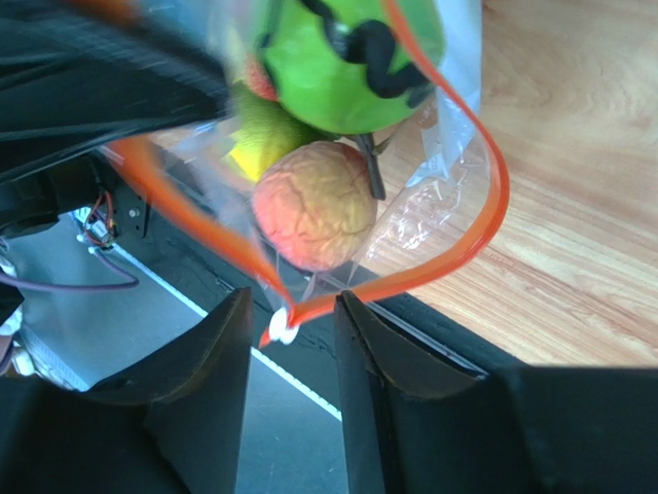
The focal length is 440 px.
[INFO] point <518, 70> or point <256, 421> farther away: point <256, 421>
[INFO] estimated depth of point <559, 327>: 12.3 inches
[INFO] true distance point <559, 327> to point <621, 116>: 5.5 inches
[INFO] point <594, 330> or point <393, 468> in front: point <393, 468>
